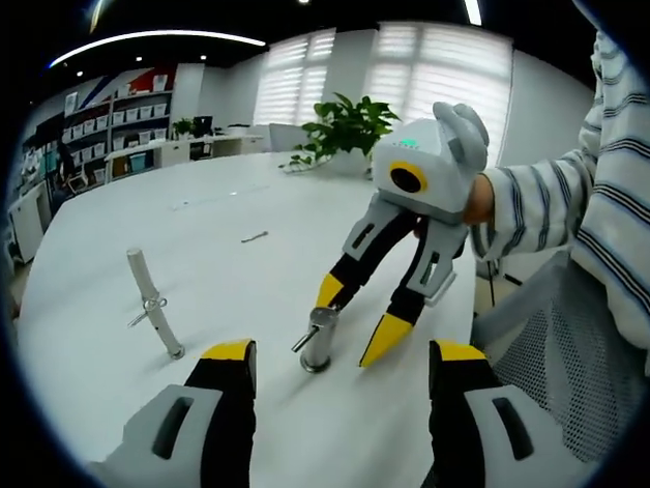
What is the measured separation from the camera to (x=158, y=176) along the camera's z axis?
62.7cm

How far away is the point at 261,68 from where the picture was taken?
3.12m

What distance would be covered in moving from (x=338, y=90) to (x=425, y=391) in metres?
3.18

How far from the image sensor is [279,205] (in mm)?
489

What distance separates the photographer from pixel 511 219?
15.3cm

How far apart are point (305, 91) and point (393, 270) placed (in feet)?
11.19

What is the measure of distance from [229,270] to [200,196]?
332 mm

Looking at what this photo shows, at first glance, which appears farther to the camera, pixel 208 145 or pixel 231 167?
pixel 208 145

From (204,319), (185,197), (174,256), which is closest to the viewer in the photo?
(204,319)

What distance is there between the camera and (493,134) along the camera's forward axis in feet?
5.10

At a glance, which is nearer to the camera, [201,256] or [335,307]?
[335,307]

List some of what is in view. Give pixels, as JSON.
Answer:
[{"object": "striped sleeve", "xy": [552, 201]}]

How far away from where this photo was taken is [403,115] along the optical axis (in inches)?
82.45

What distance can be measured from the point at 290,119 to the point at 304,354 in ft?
11.92

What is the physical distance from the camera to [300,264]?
1.002 ft

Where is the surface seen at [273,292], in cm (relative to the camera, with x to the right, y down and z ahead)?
(-6.1, 5.7, 24.8)

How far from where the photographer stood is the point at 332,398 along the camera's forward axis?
14.6 cm

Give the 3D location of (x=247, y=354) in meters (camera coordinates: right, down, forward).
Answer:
(-0.037, 0.051, 0.088)
